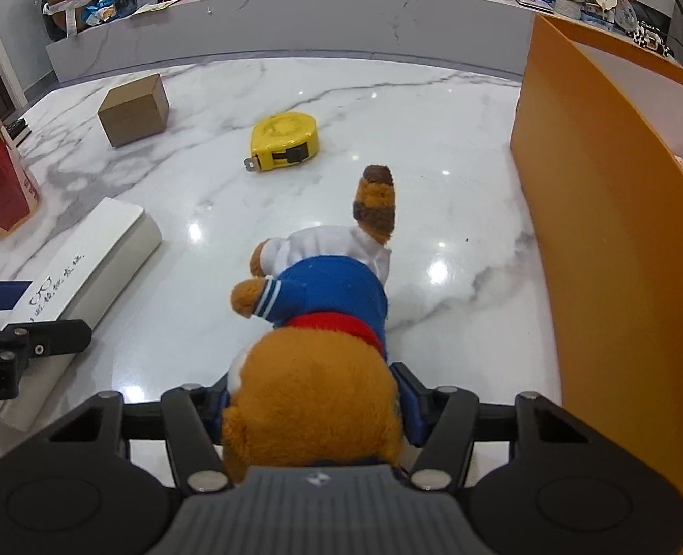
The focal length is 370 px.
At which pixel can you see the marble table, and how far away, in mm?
(429, 106), 310 mm

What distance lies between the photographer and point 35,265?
0.727ft

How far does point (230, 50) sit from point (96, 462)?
182.5 cm

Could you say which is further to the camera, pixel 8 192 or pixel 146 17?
pixel 146 17

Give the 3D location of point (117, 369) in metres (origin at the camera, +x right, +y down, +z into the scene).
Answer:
(-0.118, 0.049, 0.172)

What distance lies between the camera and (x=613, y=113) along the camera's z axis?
0.116 meters

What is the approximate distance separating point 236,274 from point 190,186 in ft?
0.319

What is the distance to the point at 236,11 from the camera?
1.295 m

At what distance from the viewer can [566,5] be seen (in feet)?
3.330

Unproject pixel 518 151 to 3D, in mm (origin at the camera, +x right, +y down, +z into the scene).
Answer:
(132, -93, 250)

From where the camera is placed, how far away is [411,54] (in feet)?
4.358

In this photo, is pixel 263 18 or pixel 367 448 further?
pixel 263 18

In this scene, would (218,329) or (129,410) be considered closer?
(129,410)

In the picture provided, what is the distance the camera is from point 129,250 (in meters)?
0.198

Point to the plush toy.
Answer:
[327,294]

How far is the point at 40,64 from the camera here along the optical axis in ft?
5.336

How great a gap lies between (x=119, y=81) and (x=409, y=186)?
466mm

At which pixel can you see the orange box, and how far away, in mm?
(607, 243), 130 mm

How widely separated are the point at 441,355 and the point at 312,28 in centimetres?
156.9

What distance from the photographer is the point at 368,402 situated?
8.8cm
